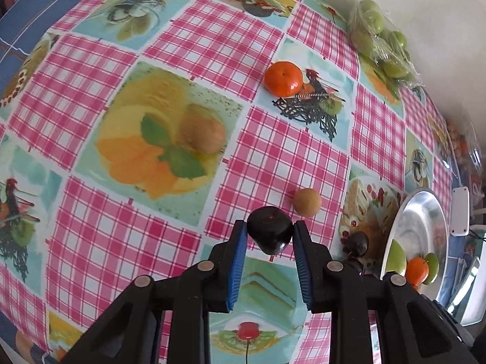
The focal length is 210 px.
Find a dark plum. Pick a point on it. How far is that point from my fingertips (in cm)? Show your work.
Where the fingertips would meet: at (267, 225), depth: about 13.1 cm
Dark plum: at (271, 233), depth: about 11.7 cm
Ahead = object depth - fingertip depth = 11.7 - 13.1 = -1.4 cm
Right of the fingertips: about 0.2 cm
Down from the fingertips: about 0.1 cm
Total distance = sqrt(ahead^2 + right^2 + down^2) = sqrt((-1.4)^2 + 0.2^2 + 0.1^2) = 1.4 cm
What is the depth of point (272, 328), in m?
0.154
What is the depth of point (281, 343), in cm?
15.3
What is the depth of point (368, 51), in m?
0.282
